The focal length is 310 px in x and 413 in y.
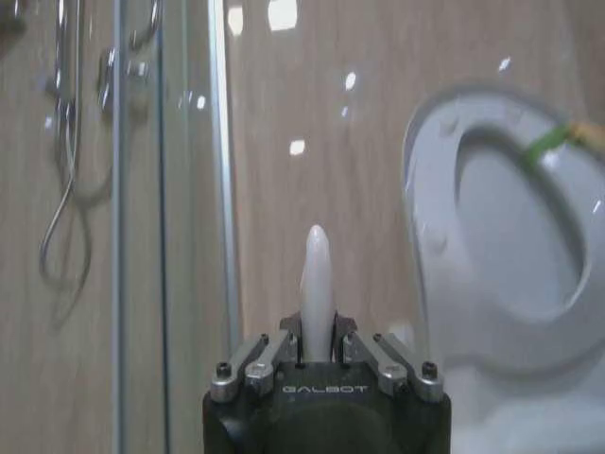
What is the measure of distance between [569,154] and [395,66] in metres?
0.524

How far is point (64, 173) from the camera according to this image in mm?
957

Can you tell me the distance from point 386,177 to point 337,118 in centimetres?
20.6

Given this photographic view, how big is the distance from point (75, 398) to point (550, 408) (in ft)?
3.700

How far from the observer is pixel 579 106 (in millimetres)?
923

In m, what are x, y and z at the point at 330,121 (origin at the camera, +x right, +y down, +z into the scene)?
(0.080, -0.253, 0.959)

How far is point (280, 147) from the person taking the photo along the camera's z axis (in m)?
0.962

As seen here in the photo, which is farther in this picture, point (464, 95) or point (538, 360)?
point (464, 95)

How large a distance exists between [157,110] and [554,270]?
79.2 centimetres

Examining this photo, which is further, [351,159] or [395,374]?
[351,159]

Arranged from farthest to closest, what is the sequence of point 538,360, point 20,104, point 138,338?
point 20,104, point 538,360, point 138,338

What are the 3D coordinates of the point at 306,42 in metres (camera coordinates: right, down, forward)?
(0.007, -0.454, 0.986)

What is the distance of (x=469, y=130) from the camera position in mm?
633

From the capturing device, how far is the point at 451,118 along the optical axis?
0.643m

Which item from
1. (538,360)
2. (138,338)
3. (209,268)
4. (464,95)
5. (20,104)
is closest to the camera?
(138,338)

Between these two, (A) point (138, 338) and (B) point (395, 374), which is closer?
(B) point (395, 374)

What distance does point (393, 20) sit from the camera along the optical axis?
97.7cm

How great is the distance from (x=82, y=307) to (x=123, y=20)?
670 mm

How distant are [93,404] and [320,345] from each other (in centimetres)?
95.7

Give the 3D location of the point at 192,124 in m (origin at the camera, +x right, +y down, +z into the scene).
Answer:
(-0.281, -0.196, 0.762)

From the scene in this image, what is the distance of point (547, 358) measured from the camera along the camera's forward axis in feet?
1.654

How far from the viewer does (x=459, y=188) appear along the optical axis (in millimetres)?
622

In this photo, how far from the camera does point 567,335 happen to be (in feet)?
1.648
